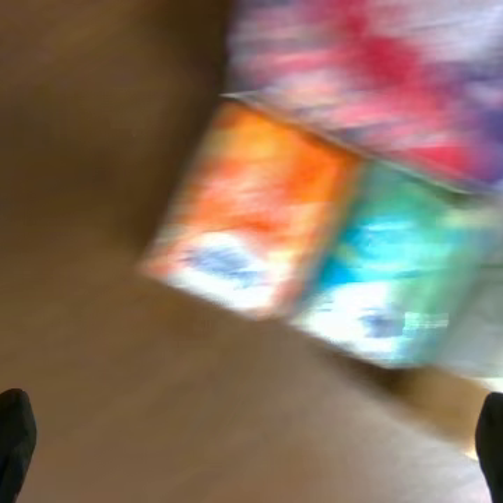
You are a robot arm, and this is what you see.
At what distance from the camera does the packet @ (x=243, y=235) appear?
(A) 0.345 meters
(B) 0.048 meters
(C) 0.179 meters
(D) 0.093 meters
C
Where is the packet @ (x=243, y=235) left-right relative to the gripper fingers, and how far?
Left by 0.004 meters.
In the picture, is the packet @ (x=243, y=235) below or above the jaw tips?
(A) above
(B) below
A
